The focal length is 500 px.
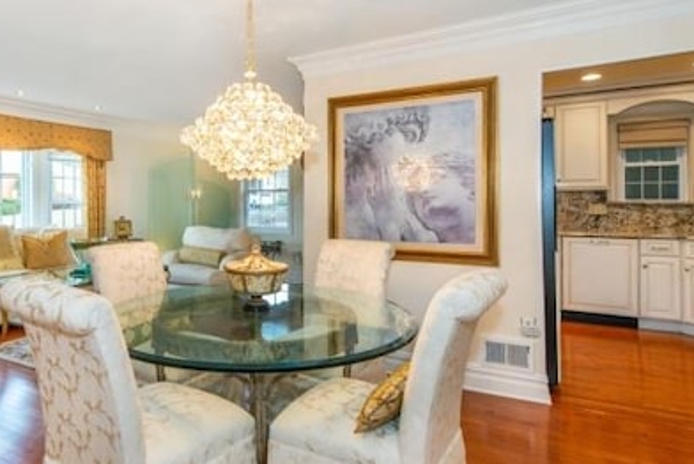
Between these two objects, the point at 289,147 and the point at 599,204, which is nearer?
the point at 289,147

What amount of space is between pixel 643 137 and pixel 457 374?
4497mm

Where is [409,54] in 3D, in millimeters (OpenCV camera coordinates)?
(394, -1198, 3471)

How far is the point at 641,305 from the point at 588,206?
40.9 inches

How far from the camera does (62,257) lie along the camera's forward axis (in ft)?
16.2

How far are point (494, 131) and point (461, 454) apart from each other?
6.80 feet

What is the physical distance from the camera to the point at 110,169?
6050 millimetres

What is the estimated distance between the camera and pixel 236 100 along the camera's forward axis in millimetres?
2190

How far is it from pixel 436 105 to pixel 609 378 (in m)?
2.15

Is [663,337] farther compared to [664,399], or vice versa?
[663,337]

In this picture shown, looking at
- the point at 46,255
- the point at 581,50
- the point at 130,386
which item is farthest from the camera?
the point at 46,255

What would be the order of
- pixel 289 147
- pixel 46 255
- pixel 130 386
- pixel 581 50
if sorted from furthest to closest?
pixel 46 255, pixel 581 50, pixel 289 147, pixel 130 386

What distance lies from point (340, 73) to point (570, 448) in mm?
2660

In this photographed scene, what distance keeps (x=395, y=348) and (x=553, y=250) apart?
6.06 ft

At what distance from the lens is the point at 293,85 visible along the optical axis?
4571 millimetres

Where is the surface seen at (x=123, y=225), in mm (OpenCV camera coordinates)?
(-2761, -77, 5800)

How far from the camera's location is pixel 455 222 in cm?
341

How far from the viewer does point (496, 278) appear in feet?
5.64

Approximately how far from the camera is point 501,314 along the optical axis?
3337 millimetres

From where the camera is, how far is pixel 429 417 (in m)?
1.53

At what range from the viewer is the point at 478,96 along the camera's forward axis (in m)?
3.32

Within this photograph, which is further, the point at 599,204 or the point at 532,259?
the point at 599,204

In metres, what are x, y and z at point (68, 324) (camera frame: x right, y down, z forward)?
(-0.71, 0.24, 1.17)
